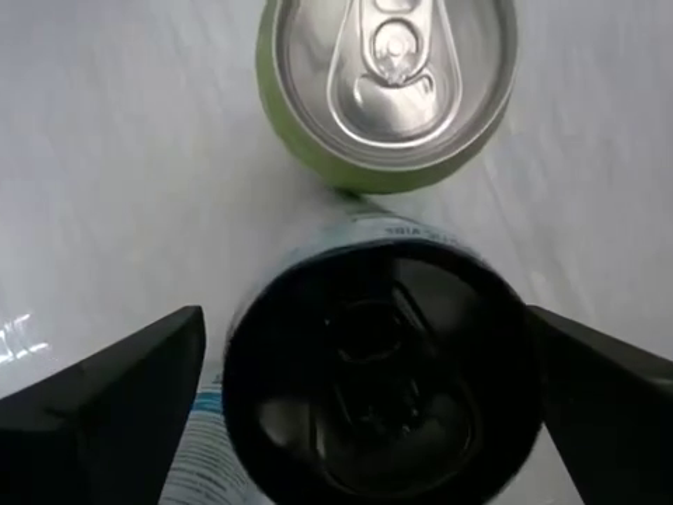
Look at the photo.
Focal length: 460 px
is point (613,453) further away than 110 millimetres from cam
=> no
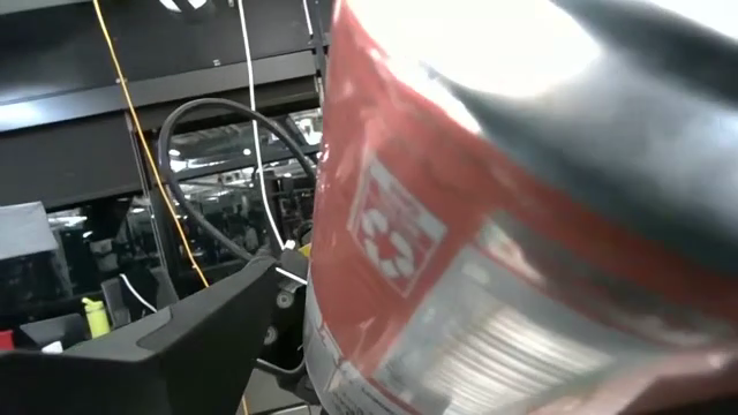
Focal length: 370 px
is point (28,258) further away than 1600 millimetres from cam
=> yes
